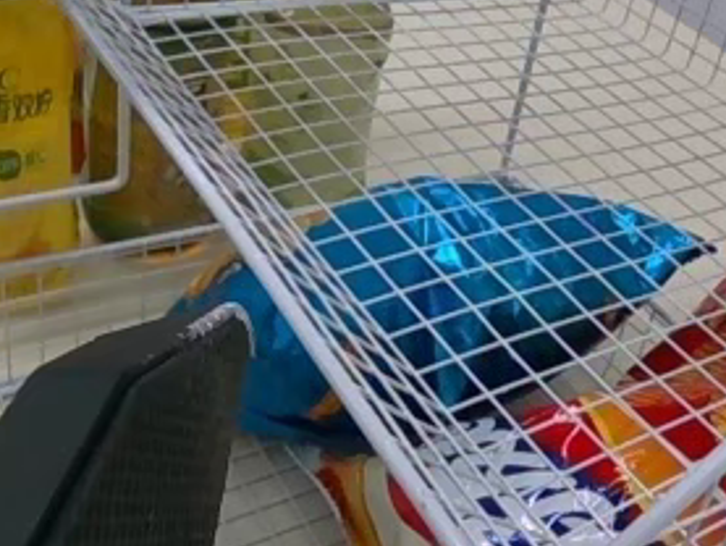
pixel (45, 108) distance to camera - 381 mm
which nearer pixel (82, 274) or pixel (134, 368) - pixel (134, 368)
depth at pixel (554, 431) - 269 mm
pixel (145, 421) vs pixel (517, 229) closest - pixel (145, 421)
